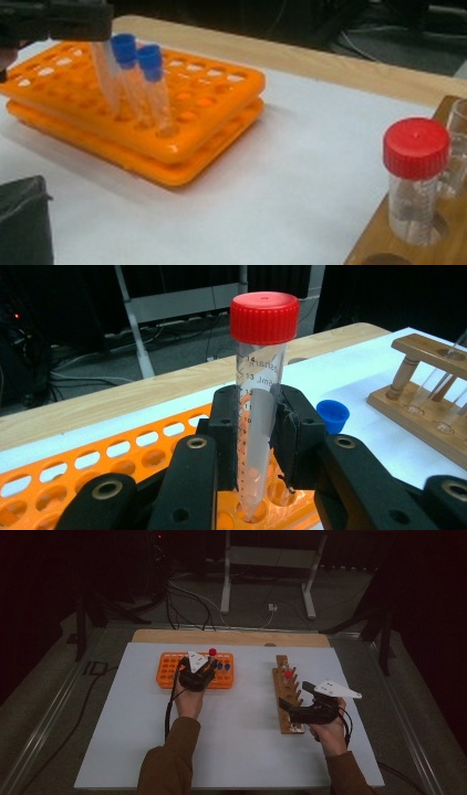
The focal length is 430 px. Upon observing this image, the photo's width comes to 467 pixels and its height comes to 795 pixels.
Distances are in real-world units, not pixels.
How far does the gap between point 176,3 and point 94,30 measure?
145.9 cm

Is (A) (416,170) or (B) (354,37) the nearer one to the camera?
(A) (416,170)

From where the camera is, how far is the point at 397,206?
16.1cm

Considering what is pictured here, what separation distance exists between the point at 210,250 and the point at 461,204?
0.510 ft

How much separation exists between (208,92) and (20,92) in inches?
7.02

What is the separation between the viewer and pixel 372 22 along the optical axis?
205.0 cm

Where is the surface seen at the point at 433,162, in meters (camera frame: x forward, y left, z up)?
(0.143, -0.065, -0.010)

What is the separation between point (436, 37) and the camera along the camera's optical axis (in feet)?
6.163

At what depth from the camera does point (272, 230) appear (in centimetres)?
29.0

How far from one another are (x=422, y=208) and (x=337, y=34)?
190.4cm

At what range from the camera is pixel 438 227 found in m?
0.179

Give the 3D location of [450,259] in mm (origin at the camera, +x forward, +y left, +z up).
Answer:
(160, -81, -48)

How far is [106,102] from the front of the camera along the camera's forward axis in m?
0.325

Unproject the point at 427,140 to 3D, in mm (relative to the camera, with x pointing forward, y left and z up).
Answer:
(145, -64, -3)

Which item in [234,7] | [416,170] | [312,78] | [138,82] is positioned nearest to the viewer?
[416,170]

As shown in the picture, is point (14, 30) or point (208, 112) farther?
point (208, 112)

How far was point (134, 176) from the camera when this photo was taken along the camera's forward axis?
351 millimetres

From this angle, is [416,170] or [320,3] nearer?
[416,170]

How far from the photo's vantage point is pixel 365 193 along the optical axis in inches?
12.23

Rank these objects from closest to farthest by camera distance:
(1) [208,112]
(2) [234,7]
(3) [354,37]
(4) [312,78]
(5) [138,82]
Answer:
(5) [138,82]
(1) [208,112]
(4) [312,78]
(2) [234,7]
(3) [354,37]

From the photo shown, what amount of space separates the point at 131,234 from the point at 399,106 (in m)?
0.259

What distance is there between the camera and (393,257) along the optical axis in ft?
0.536

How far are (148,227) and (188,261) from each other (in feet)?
0.148
